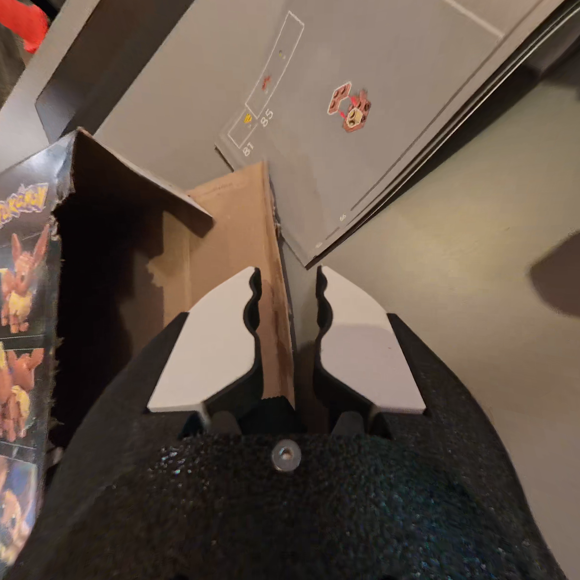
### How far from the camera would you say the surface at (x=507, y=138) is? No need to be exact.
12 centimeters

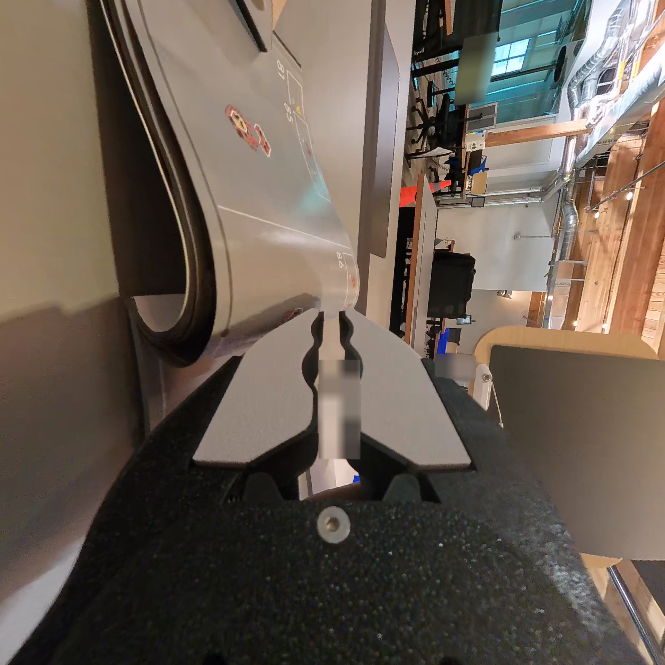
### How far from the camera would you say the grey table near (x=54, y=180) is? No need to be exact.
8 centimeters

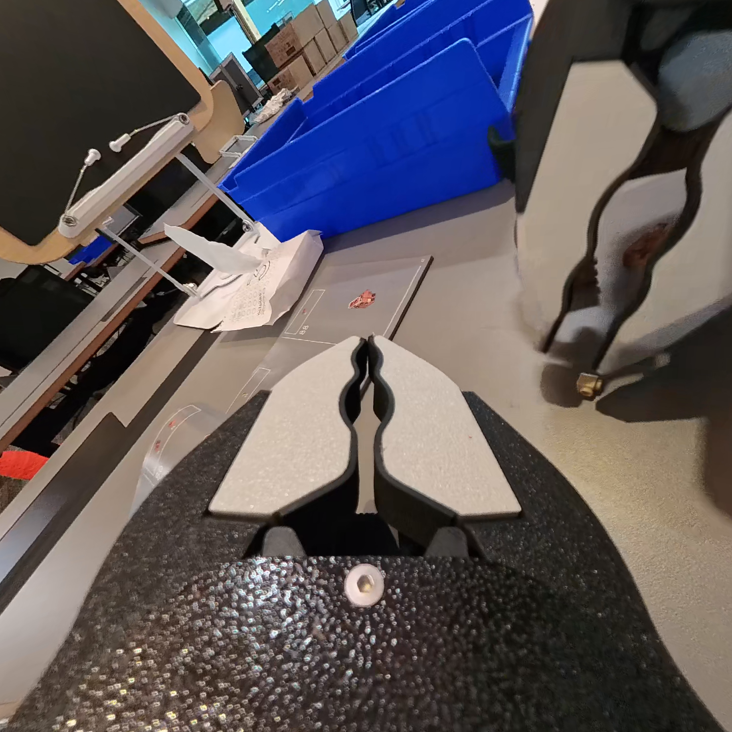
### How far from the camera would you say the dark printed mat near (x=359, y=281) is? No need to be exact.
29 centimeters

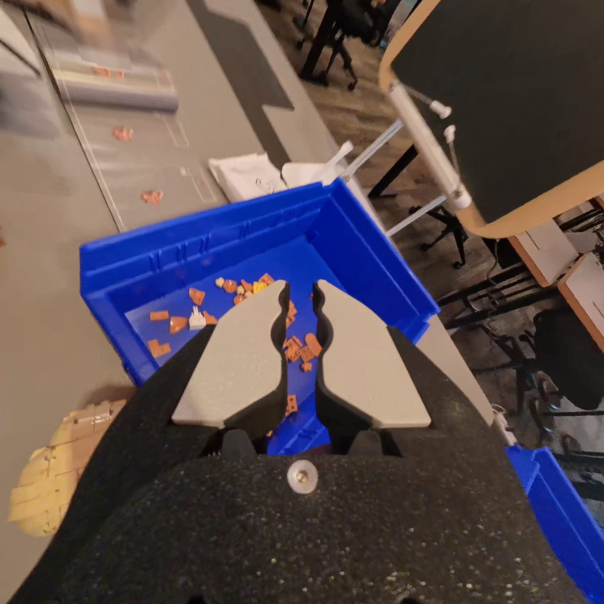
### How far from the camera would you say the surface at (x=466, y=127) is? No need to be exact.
32 centimeters

